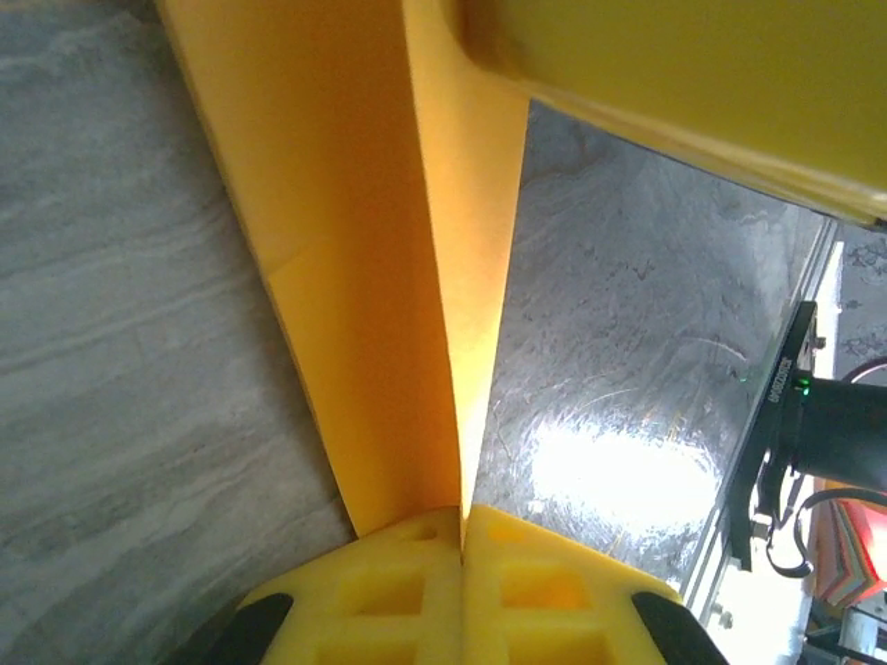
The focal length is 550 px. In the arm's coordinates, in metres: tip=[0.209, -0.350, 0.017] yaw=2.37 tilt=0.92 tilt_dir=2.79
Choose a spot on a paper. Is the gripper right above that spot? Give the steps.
Paper: at (376, 277)
Spot straight below the gripper: (432, 527)
Gap right in the image ≈ -0.020 m
Gap up in the image ≈ 0.045 m
Image right, in the arm's axes = (cos(yaw), sin(yaw)) = (cos(2.37), sin(2.37)) = (-0.717, 0.697)
Image up, in the arm's axes = (-sin(yaw), cos(yaw)) = (-0.697, -0.717)
Move = gap right · image right + gap up · image up = -0.020 · (-0.717, 0.697) + 0.045 · (-0.697, -0.717) = (-0.017, -0.046) m
New position = tip + move = (0.209, -0.350) + (-0.017, -0.046) = (0.192, -0.396) m
Length of the move = √((-0.017)² + (-0.046)²) = 0.049 m
Lined up (within 0.02 m)? 0.049 ≥ 0.02, so no
